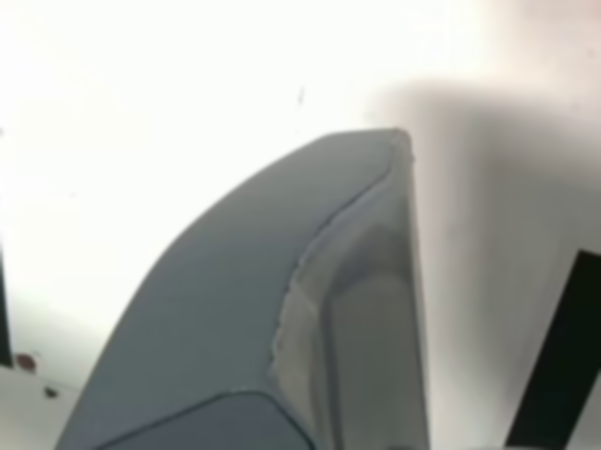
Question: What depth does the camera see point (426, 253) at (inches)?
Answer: about 8.6 in

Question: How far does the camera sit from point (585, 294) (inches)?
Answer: about 8.2 in

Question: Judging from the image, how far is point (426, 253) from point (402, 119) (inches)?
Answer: about 1.6 in

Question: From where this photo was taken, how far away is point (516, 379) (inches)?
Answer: about 9.0 in

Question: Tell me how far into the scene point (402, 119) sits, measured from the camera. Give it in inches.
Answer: about 7.9 in

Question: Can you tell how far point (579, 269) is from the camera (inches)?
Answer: about 8.0 in

